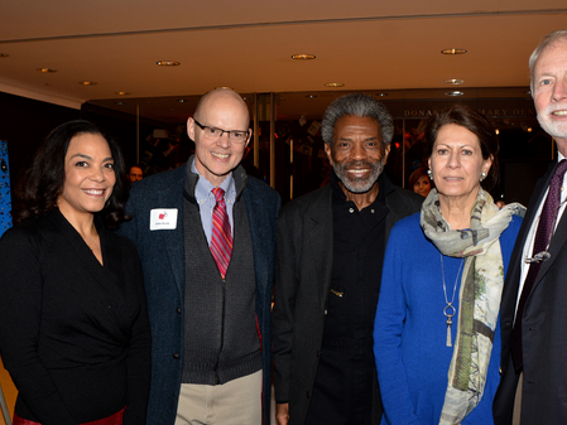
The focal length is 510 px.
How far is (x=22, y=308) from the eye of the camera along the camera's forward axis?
1.73 meters

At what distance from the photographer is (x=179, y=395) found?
215cm

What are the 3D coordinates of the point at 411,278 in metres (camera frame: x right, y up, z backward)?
(0.48, -0.25, -1.86)

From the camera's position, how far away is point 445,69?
7462 millimetres

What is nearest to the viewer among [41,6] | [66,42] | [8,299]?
[8,299]

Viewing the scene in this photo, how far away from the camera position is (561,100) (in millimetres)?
1557

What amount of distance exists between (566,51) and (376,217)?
101 cm

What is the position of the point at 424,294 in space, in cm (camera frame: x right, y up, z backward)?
(52, -30, -182)

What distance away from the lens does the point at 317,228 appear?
2248 millimetres

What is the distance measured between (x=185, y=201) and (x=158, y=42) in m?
4.37

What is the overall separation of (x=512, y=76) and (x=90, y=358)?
786 centimetres

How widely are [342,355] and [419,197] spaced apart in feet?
2.64

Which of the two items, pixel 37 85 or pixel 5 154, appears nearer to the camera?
pixel 5 154

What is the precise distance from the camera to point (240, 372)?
219cm

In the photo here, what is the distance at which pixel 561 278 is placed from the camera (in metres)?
1.39

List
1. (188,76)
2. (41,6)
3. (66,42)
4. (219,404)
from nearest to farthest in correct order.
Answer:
1. (219,404)
2. (41,6)
3. (66,42)
4. (188,76)

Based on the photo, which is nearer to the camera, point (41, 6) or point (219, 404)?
point (219, 404)

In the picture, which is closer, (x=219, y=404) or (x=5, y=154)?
(x=219, y=404)

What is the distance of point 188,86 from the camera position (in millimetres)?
8988

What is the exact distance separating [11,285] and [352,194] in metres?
1.41

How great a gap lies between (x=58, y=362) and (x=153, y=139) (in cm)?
964

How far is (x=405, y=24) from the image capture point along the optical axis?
5206 mm

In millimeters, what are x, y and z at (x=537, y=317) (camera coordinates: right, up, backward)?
(756, -312, -1451)
